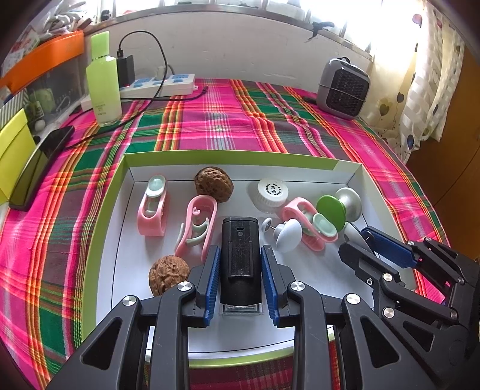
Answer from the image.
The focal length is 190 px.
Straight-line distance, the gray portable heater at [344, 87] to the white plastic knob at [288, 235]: 36.4 cm.
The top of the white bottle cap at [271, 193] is 2.0 cm above the table.
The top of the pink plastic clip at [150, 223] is 2.2 cm above the table.
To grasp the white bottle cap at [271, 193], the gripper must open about 2.6 cm.
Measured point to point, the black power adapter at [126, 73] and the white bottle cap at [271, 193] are 36.3 cm apart.
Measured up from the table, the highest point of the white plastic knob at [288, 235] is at 2.5 cm.
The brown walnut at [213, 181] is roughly 3.1 cm across.
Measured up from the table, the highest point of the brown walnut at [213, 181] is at 2.9 cm.
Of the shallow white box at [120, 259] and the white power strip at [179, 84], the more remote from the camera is the white power strip.
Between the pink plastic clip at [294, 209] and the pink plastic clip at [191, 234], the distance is 7.9 cm.
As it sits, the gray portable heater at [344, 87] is 12.1 cm tall.
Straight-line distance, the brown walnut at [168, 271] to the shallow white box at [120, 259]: 5.2 cm.
